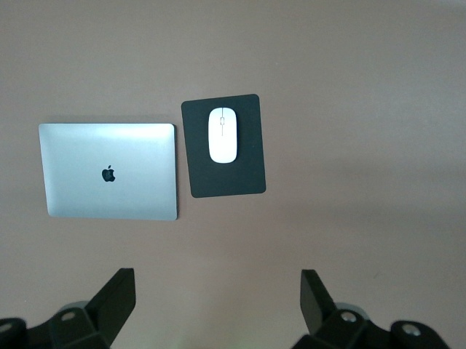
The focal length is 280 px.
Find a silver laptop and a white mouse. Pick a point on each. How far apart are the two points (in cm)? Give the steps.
Silver laptop: at (107, 170), depth ≈ 62.1 cm
White mouse: at (222, 118), depth ≈ 57.6 cm
Difference across the image ≈ 27.7 cm
Depth difference = 62.1 − 57.6 = 4.5 cm
Straight-line distance = √(difference across the image² + depth difference²) = √(27.7² + 4.5²) = 28.1 cm
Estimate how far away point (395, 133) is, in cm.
57.7
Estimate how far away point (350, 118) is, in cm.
57.9
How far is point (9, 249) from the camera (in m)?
0.679
